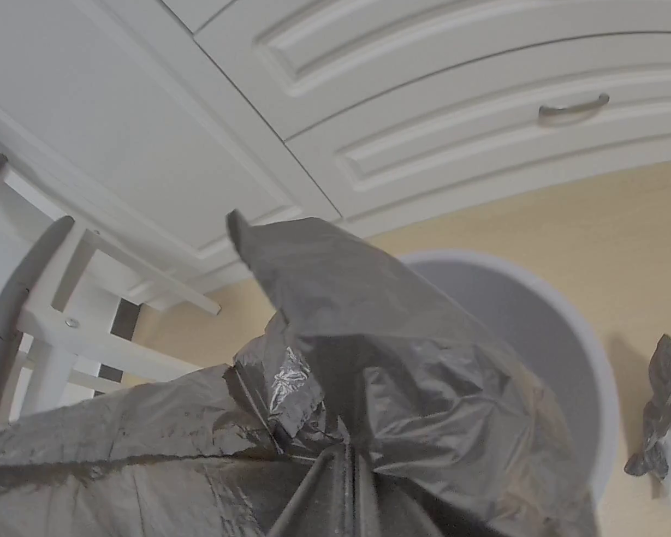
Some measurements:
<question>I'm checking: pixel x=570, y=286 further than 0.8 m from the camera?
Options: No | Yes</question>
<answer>No</answer>
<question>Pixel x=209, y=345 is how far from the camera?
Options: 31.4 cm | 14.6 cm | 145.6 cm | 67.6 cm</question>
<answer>67.6 cm</answer>
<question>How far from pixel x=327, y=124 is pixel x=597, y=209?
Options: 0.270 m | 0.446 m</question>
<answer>0.446 m</answer>
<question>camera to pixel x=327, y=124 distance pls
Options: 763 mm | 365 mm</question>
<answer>365 mm</answer>
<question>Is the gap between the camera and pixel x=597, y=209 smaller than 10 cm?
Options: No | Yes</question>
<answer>No</answer>
